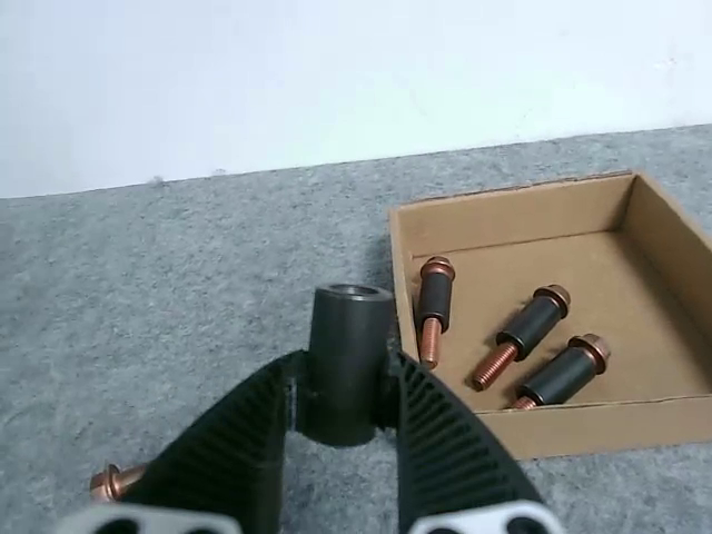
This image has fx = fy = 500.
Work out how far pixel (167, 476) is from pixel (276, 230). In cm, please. Roughly 31.1 cm.
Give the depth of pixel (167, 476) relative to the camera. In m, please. It's about 0.078 m away.
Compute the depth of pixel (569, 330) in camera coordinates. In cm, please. Close to 26.0 cm.
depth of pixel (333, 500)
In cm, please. 20.9 cm.
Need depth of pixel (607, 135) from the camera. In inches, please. About 16.6 in.
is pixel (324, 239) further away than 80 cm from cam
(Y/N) N
